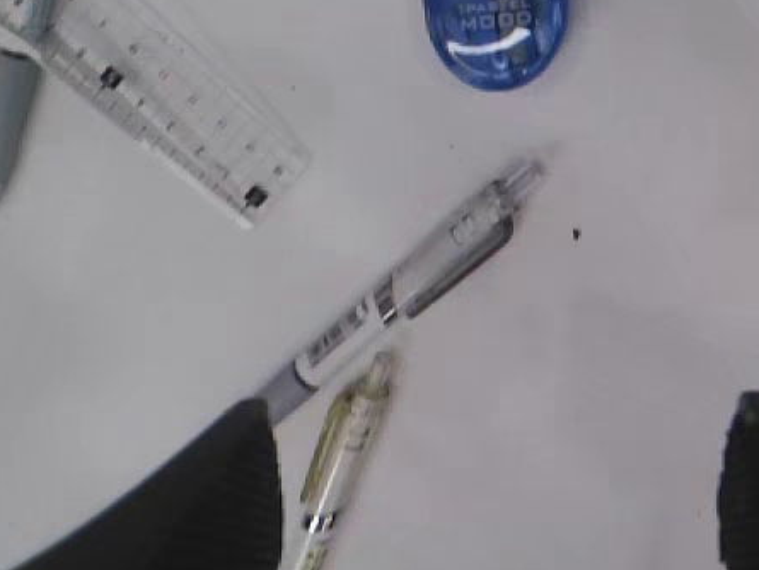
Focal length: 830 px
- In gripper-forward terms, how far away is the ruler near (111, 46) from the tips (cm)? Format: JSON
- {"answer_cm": 14.3}
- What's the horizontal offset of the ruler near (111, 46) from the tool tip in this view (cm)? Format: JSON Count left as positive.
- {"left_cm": 10.5}
